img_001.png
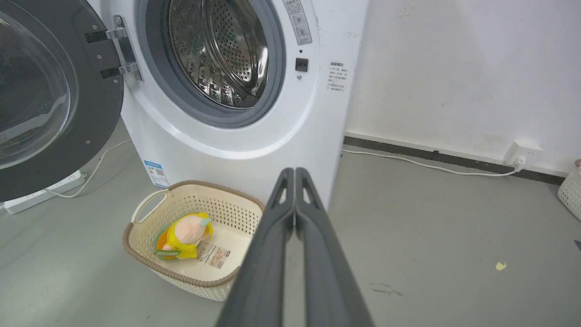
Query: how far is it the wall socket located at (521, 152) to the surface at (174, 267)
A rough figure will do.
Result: about 1225 mm
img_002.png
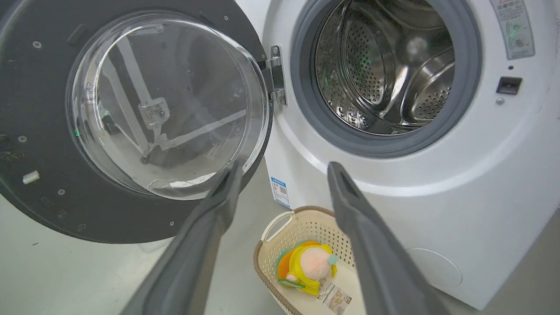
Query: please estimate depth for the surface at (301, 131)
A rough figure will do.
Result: about 567 mm
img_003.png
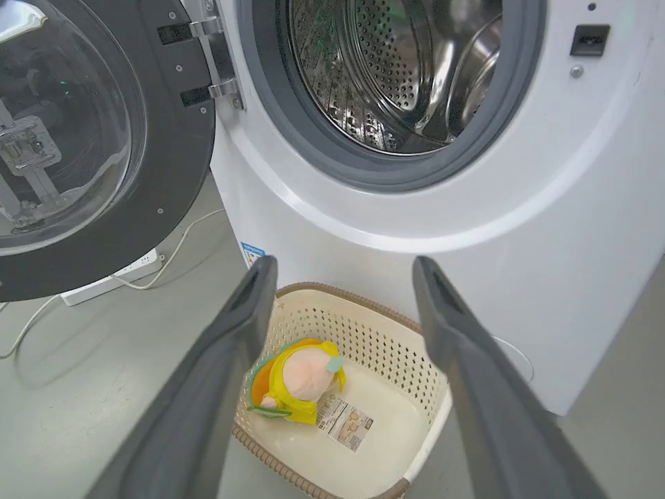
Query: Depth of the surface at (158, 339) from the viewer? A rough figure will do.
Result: about 714 mm
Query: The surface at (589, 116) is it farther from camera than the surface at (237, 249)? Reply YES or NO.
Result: NO
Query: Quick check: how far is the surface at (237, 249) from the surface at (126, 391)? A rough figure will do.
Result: about 420 mm
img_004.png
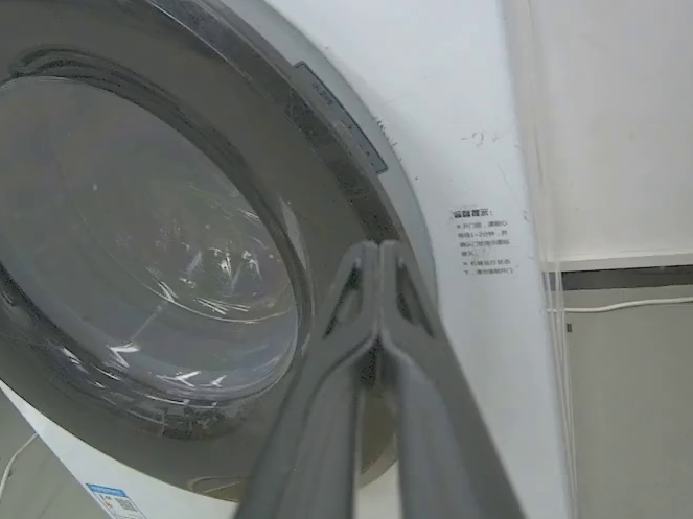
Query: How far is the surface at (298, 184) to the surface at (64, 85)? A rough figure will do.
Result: about 193 mm
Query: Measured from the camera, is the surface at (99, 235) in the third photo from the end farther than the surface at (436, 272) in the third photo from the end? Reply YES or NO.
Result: NO
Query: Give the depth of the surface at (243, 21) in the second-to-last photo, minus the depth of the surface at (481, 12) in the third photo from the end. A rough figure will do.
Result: 154 mm
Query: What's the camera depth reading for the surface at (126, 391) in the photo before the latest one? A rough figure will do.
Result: about 628 mm
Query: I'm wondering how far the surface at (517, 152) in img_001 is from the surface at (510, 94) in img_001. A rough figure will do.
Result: about 228 mm
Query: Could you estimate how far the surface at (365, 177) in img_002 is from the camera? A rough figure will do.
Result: about 486 mm
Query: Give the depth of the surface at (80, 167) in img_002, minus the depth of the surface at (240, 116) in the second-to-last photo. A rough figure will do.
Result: -224 mm
